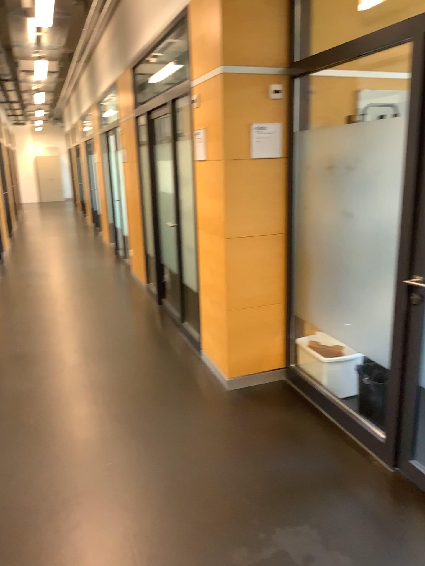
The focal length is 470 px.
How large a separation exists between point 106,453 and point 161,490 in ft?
1.52

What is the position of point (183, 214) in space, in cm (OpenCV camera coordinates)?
(-22, -48, 365)

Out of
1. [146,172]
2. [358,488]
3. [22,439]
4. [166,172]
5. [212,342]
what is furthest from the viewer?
[146,172]

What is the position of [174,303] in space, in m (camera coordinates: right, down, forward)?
(-0.32, 0.23, 4.17)

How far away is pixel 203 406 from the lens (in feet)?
10.2

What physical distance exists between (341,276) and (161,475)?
147 cm

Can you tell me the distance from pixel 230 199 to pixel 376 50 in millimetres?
1193

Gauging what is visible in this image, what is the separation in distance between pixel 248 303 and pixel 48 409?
1505 mm

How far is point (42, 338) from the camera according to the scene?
4348 mm

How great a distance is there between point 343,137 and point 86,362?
102 inches

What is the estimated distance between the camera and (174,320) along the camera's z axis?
424 centimetres

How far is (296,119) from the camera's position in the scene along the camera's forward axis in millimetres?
3055

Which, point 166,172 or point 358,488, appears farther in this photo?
point 166,172

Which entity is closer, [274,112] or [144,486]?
[144,486]

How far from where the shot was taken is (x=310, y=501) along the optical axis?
2.23m

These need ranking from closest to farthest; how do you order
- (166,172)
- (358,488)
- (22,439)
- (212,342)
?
(358,488), (22,439), (212,342), (166,172)

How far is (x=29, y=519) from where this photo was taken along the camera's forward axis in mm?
2158

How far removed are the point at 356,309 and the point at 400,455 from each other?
2.52 ft

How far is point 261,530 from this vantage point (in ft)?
6.77

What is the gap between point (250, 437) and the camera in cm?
275

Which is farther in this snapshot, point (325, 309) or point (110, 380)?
point (110, 380)

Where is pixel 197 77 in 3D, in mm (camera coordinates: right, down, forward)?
(-96, -1317, 3113)

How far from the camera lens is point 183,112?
12.3 feet
